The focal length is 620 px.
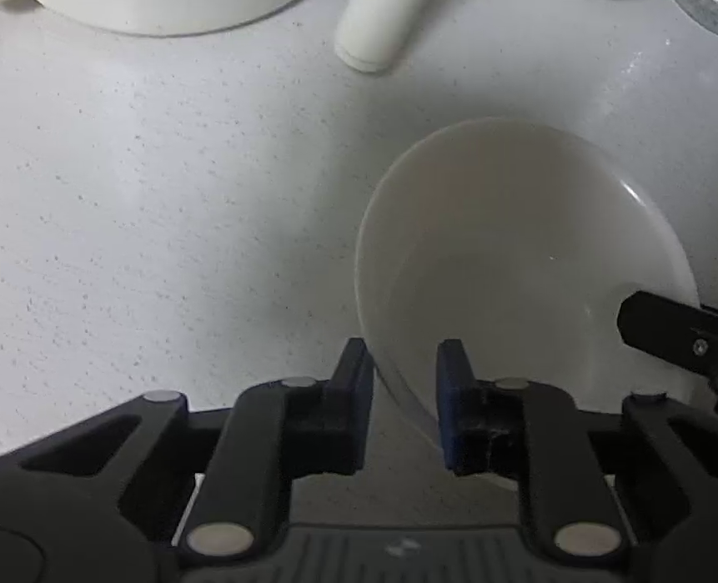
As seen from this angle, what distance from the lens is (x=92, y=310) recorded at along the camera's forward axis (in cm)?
19.1

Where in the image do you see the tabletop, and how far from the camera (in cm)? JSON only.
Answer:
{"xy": [114, 186], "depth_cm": 20.6}

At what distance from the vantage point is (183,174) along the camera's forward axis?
0.214m

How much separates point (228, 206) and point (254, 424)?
0.440 ft

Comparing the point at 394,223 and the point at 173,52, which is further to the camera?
the point at 173,52

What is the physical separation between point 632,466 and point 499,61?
0.746ft

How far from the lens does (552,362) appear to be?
21.1cm

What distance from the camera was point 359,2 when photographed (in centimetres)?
19.7

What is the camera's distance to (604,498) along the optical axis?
70 millimetres

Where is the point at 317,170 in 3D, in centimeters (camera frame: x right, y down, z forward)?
(-1.6, -4.4, 22.8)

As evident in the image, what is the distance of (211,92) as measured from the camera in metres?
0.227

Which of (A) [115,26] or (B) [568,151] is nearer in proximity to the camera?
(B) [568,151]

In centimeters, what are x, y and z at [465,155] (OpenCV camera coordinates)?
(3.3, -4.3, 19.2)

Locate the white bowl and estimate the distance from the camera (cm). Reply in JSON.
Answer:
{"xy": [523, 253], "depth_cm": 21.7}

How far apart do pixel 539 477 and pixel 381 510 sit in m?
0.126

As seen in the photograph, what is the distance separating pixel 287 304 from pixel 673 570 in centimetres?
16.6

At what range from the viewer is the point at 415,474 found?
0.653ft

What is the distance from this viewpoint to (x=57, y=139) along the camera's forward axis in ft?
0.674

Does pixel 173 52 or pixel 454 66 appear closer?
pixel 173 52
